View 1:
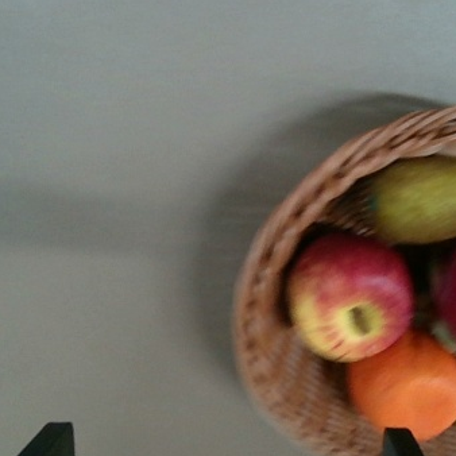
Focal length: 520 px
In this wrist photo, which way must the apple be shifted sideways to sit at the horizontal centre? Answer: left
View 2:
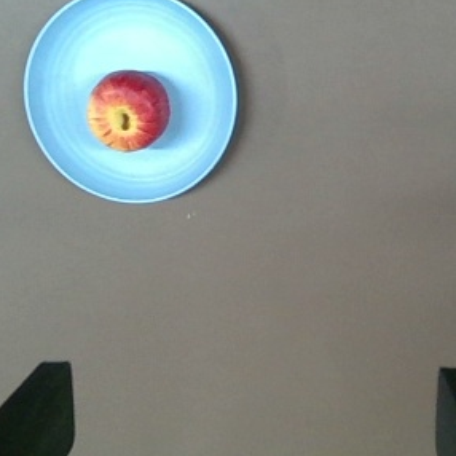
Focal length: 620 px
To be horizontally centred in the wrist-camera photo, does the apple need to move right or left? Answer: right
